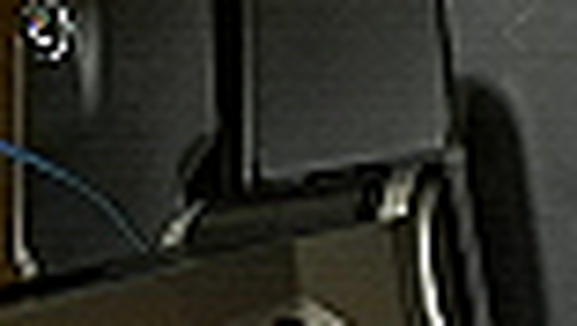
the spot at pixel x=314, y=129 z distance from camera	52.1cm
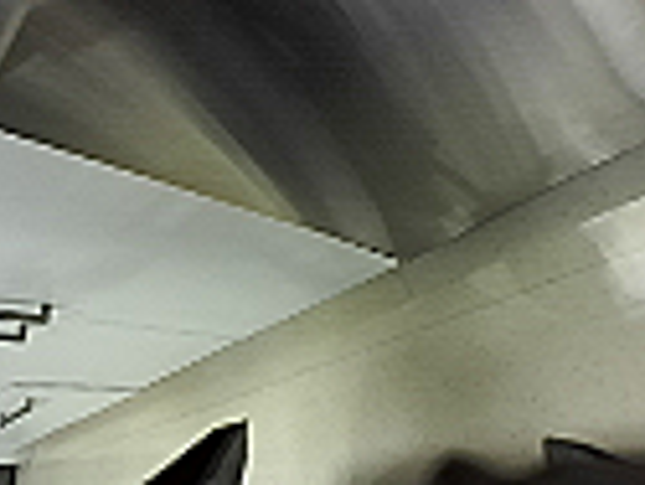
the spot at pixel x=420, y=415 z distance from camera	86.1cm
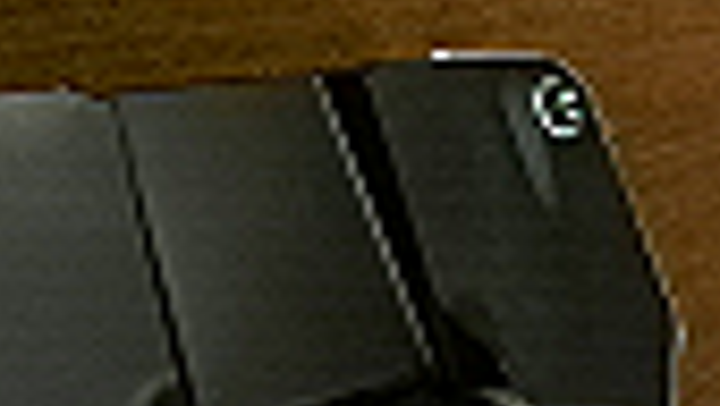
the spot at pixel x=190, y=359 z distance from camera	49.7cm
